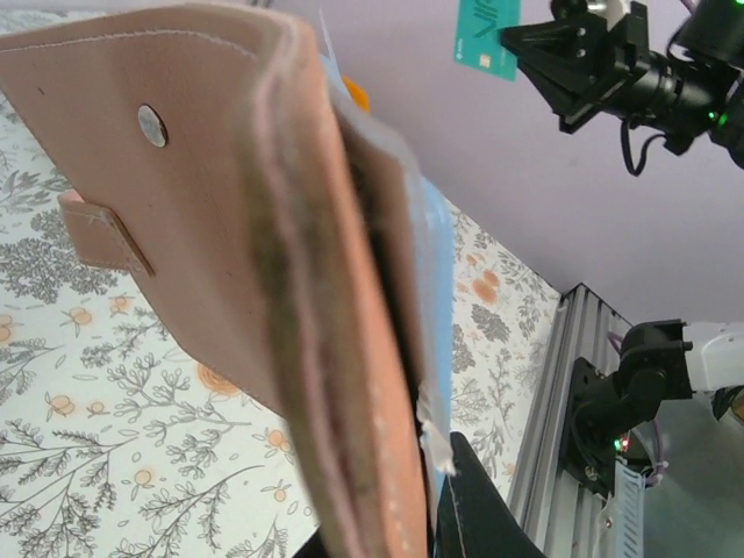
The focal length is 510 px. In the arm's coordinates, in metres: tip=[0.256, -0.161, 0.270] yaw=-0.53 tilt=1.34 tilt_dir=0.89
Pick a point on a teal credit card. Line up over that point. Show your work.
Teal credit card: pixel (483, 58)
Spot straight below the gripper: below the image
Gap right in the image ≈ 0.065 m
Gap up in the image ≈ 0.362 m
Image right, in the arm's axes = (cos(yaw), sin(yaw)) = (cos(-0.53), sin(-0.53)) = (0.863, -0.506)
Image up, in the arm's axes = (-sin(yaw), cos(yaw)) = (0.506, 0.863)
Move = gap right × image right + gap up × image up = 0.065 × (0.863, -0.506) + 0.362 × (0.506, 0.863) = (0.239, 0.280) m
New position = tip + move = (0.256, -0.161) + (0.239, 0.280) = (0.495, 0.119) m
Distance to move = √(0.239² + 0.280²) = 0.368 m
Lined up to begin with (within 0.02 m)? 0.368 ≥ 0.02, so no
